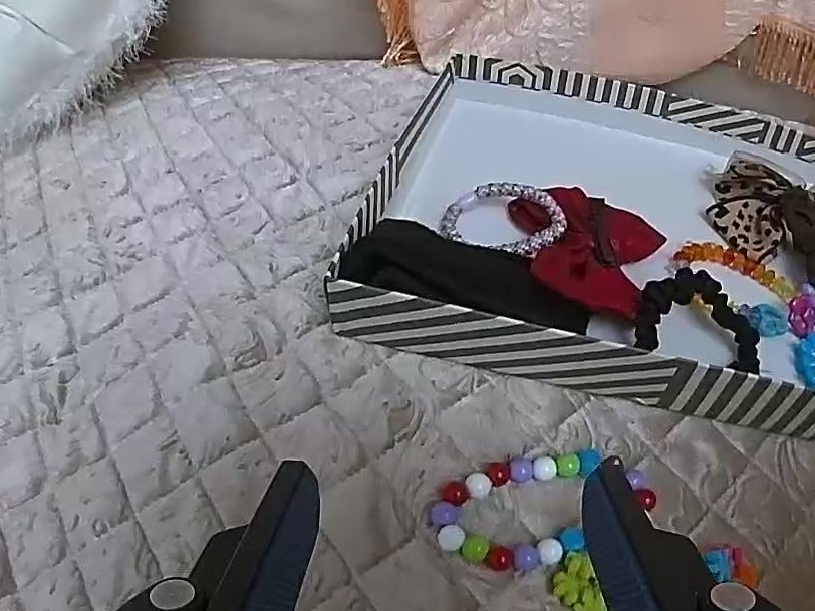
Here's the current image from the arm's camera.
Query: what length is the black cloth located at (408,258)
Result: 8.5 cm
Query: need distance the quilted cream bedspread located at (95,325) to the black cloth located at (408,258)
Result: 16.2 cm
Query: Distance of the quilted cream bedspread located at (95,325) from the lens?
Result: 27.3 cm
